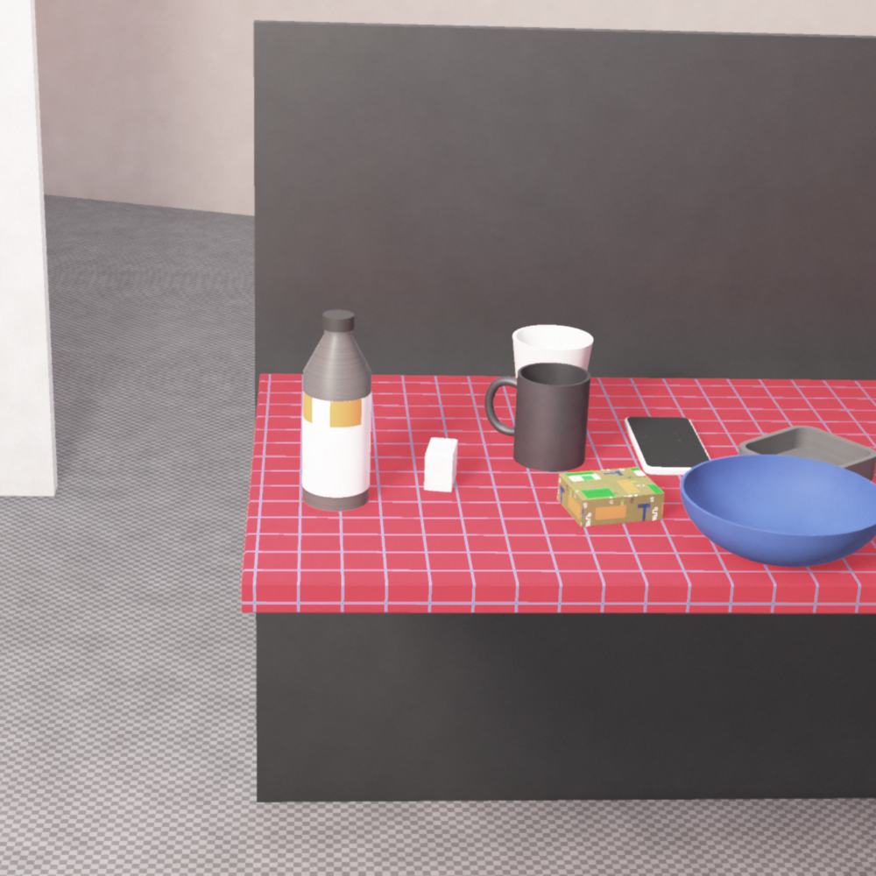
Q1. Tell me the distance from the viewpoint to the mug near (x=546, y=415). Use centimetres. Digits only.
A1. 179

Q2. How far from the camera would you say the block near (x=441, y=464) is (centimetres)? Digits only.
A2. 174

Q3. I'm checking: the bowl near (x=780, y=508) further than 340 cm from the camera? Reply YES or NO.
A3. NO

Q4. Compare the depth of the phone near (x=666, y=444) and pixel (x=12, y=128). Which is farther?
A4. pixel (x=12, y=128)

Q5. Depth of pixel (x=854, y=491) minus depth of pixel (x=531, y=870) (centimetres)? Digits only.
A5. -60

